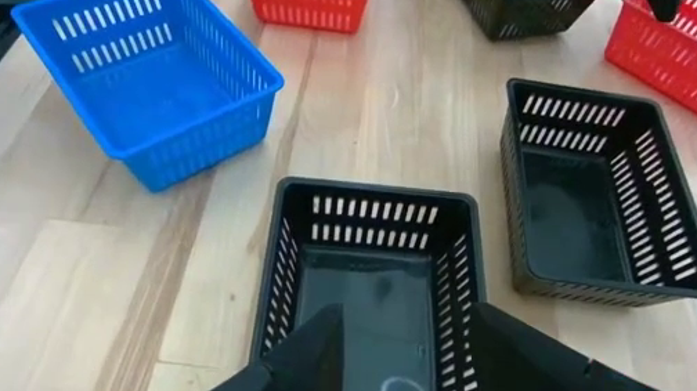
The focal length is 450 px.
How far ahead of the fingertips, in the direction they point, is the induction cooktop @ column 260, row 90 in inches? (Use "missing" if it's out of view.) missing
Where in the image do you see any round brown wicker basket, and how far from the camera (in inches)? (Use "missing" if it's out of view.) missing
Does the photo show a black basket? yes
